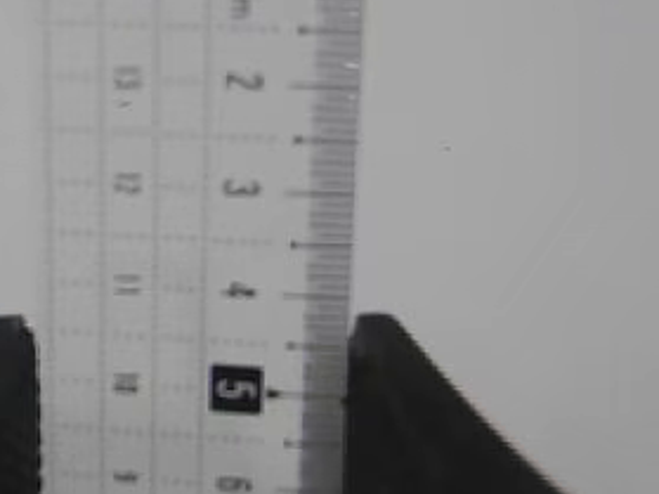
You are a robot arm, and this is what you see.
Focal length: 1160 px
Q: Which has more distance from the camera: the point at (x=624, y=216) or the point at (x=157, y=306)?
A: point at (x=624, y=216)
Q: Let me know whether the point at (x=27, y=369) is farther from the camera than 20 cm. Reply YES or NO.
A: NO
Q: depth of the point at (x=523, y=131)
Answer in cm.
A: 42.7
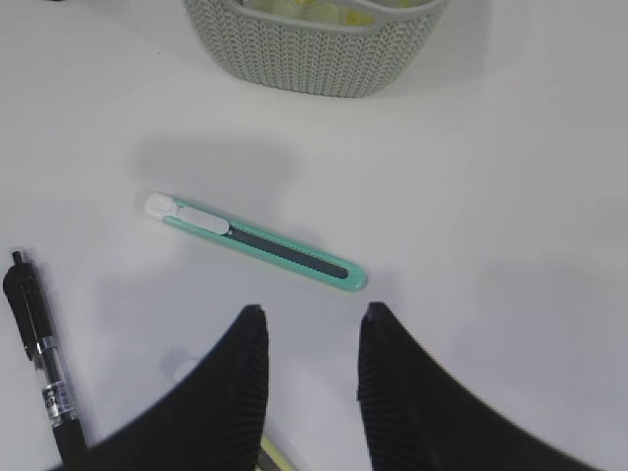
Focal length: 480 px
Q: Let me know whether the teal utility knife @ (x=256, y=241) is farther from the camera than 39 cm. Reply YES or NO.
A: NO
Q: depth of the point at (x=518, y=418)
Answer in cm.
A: 25.1
